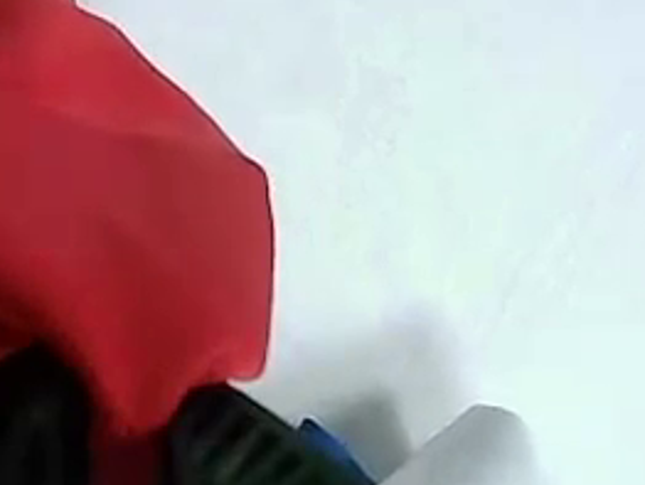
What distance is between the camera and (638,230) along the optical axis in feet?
1.114

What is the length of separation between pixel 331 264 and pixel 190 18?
0.242 feet

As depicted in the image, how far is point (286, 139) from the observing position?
28.8 centimetres

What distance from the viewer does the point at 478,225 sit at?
31.4cm

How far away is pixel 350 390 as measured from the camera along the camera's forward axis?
296 mm

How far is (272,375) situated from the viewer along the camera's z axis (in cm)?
28.6

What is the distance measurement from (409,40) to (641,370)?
11.9 centimetres

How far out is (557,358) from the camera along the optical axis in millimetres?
326

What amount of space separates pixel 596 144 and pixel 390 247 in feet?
0.243

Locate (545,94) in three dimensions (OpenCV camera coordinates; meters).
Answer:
(0.062, -0.042, 0.325)

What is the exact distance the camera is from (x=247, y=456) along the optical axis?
0.115 m

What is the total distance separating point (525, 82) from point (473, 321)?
0.226 ft

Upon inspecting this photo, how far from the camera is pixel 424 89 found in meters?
0.307

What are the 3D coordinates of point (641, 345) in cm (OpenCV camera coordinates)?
(9.1, 3.0, 34.0)

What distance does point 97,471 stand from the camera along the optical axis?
5.08 inches

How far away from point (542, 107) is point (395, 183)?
5.3 centimetres

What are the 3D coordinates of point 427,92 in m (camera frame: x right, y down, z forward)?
(0.028, -0.041, 0.308)
